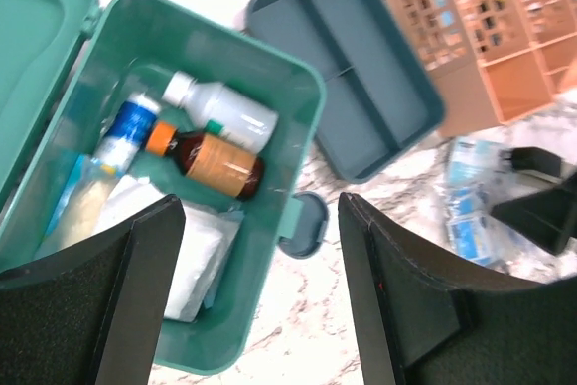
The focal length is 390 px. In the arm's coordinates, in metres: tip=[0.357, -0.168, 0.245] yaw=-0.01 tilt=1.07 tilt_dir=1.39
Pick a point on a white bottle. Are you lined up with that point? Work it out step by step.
White bottle: pixel (216, 108)
Where the gripper would land if lowered vertically: (204, 210)
Error right in the image ≈ 0.010 m
Error up in the image ≈ 0.087 m
Image right, in the arm's axes = (cos(yaw), sin(yaw)) = (cos(-0.01), sin(-0.01)) = (1.000, -0.010)
Image up, in the arm's axes = (-sin(yaw), cos(yaw)) = (0.010, 1.000)
Move = error right × image right + error up × image up = 0.010 × (1.000, -0.010) + 0.087 × (0.010, 1.000) = (0.011, 0.087) m
New position = tip + move = (0.357, -0.168) + (0.011, 0.087) = (0.368, -0.081) m
Length of the move = √(0.011² + 0.087²) = 0.088 m
Lined up (within 0.02 m)? 0.088 ≥ 0.02, so no
